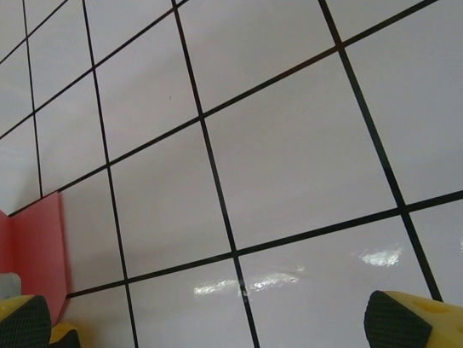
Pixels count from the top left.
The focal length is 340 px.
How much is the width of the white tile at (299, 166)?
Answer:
9.4 centimetres.
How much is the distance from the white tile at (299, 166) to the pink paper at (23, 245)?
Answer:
29.4 centimetres.
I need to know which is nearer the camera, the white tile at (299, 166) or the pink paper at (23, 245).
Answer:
The white tile.
